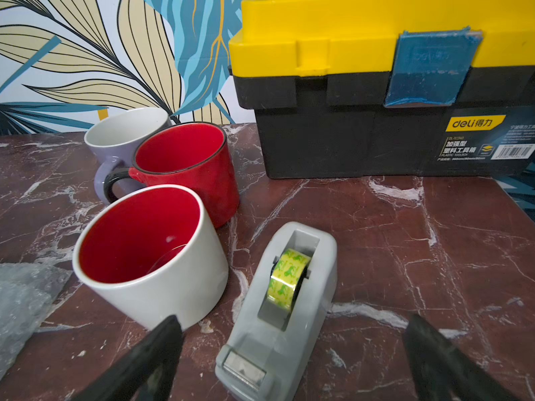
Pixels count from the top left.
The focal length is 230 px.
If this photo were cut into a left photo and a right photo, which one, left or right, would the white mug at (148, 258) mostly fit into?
left
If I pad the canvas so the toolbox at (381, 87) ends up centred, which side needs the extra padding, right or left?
right
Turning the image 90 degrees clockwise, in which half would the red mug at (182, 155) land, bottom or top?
top
